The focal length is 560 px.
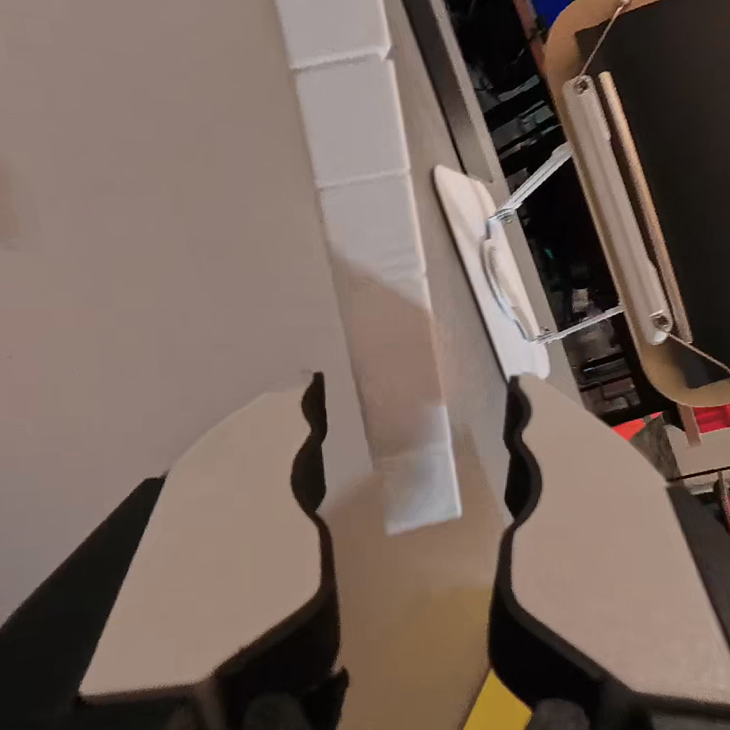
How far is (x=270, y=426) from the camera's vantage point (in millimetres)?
108

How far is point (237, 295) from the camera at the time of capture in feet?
0.838

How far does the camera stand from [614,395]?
4.187 metres

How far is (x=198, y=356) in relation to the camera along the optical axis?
0.225 meters

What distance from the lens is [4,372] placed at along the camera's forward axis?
0.168m

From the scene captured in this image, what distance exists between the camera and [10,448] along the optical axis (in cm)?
16.1

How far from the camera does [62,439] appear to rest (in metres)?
0.173

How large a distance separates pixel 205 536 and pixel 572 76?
1.567 feet

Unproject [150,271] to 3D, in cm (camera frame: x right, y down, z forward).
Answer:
(-7.7, -3.3, 22.2)

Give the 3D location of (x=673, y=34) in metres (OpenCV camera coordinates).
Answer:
(0.236, -0.247, 0.426)

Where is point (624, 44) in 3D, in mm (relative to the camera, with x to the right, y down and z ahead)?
(201, -240, 431)

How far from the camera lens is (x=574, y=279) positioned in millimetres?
2432

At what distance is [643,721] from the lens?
56 millimetres
